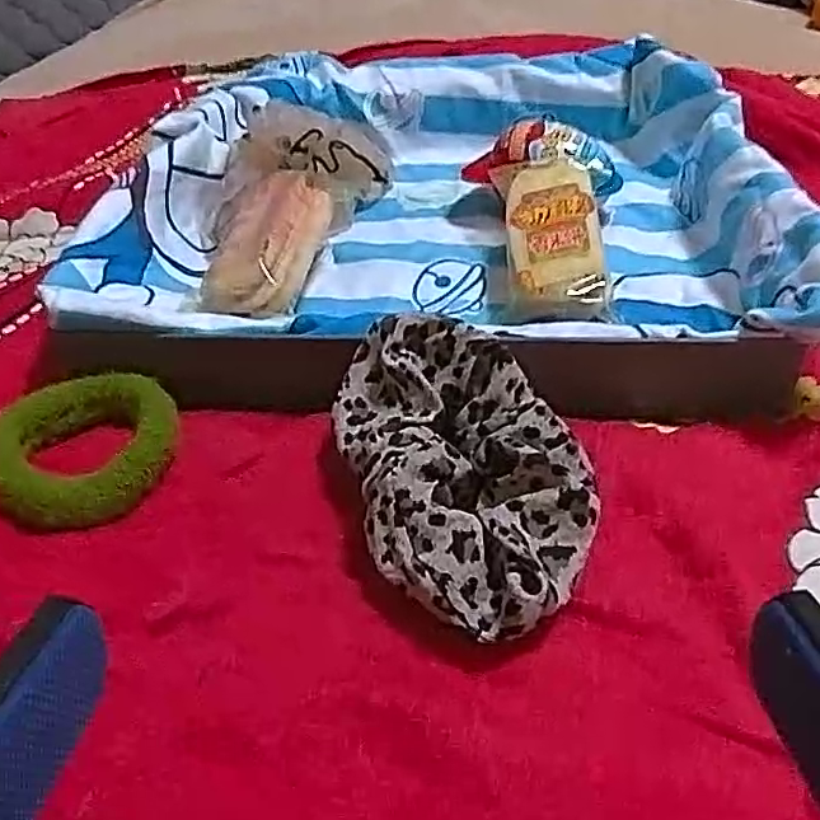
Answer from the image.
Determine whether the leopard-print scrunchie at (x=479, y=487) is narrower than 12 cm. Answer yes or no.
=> yes
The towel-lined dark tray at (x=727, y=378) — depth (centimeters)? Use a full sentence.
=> Along the camera's viewing axis, the towel-lined dark tray at (x=727, y=378) is 27.2 cm out.
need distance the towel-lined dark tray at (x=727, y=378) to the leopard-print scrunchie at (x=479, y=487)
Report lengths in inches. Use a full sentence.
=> The actual distance between the towel-lined dark tray at (x=727, y=378) and the leopard-print scrunchie at (x=479, y=487) is close to 4.2 in.
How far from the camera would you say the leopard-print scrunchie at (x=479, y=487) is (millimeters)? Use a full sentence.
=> The camera sees the leopard-print scrunchie at (x=479, y=487) at a depth of 230 mm.
